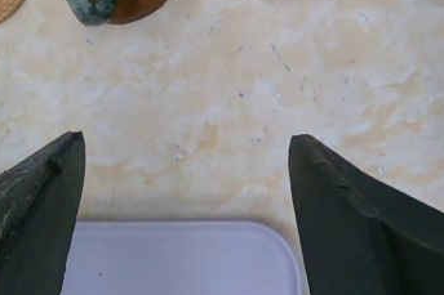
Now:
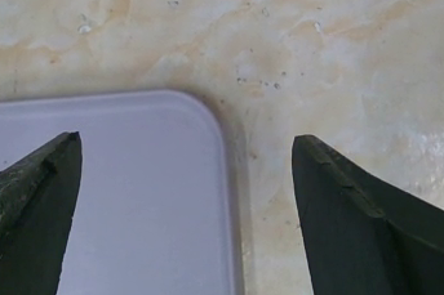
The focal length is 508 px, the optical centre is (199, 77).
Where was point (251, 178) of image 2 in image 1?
out of view
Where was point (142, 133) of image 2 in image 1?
[225, 253]
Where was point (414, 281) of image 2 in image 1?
on the gripper
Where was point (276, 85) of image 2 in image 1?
hidden
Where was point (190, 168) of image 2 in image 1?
[267, 288]
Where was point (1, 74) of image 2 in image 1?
[101, 189]
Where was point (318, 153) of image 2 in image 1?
on the gripper
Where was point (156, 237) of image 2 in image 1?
out of view
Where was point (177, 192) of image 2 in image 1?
out of view
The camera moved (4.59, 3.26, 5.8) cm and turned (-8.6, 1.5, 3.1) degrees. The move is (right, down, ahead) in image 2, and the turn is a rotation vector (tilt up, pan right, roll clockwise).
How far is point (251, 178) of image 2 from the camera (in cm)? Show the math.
Match in image 1: out of view, so can't triangulate
Depth by eye ~ 27.7 cm
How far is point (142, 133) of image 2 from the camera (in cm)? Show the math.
Match in image 1: (225, 253)
Lens distortion: small
With the camera's turn undone = (225, 253) rotated by (8.6, -1.5, -3.1) degrees = (218, 170)
Disparity in x = 218 - 142 = 76 px
Pixels from centre = 218 - 199 = 19 px
Depth = (focal length * move right - pixels from centre * move ahead) / disparity = (508 * 4.59 - 19 * 5.8) / 76 = (2331.72 - 110.2) / 76 = 2221.52 / 76 = 29.2 cm
